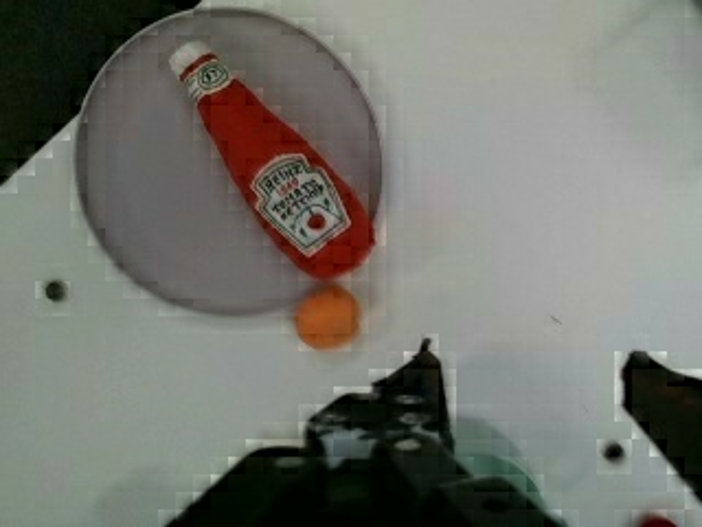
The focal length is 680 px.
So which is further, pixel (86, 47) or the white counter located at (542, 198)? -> Pixel (86, 47)
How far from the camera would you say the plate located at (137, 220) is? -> 0.535m
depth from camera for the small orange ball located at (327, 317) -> 0.509m
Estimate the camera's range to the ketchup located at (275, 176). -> 0.469m
